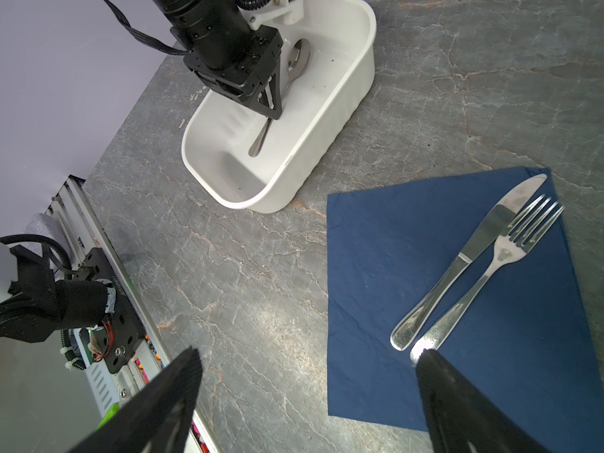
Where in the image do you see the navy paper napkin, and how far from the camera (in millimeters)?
(393,275), 244 millimeters

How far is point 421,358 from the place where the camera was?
9.1 centimetres

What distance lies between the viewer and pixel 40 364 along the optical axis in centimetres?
45.1

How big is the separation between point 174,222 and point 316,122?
0.890 ft

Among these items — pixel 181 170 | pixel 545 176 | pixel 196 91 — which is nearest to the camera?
pixel 545 176

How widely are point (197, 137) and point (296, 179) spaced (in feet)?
0.488

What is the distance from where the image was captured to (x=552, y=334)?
19.0 cm

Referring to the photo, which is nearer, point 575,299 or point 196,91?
point 575,299

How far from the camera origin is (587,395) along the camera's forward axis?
177mm

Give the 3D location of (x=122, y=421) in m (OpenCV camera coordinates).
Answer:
(-0.046, 0.047, 0.069)

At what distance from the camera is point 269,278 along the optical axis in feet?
0.990

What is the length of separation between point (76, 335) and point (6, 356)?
0.207 meters

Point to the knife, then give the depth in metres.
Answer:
[467,259], 0.222 metres

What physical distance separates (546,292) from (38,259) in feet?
1.766

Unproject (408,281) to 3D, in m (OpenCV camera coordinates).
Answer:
(0.100, 0.047, 0.238)

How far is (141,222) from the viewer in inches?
16.75

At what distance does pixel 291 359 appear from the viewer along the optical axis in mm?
272

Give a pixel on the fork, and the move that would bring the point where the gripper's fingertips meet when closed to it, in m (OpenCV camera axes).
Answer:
(498, 259), offset (0.165, -0.022, 0.116)

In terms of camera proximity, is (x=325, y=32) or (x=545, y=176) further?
(x=325, y=32)

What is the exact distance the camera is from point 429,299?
8.95 inches
